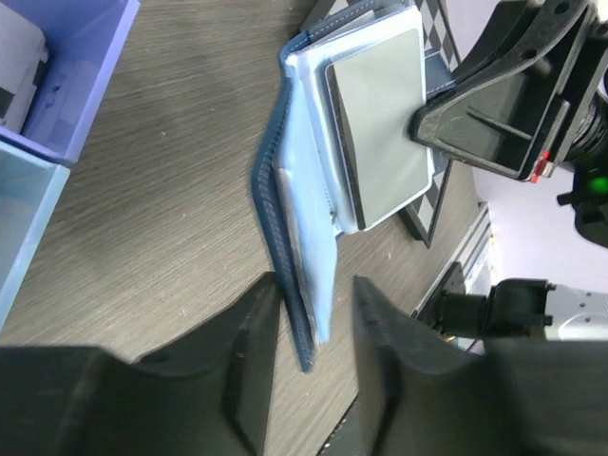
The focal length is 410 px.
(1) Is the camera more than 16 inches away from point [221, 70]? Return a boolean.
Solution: false
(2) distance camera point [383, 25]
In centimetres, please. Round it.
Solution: around 17 centimetres
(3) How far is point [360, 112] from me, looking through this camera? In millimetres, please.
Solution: around 181 millimetres
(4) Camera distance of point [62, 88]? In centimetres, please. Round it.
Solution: around 18 centimetres
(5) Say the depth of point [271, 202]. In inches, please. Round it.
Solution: around 5 inches
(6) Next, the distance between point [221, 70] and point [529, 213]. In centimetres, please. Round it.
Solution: around 67 centimetres
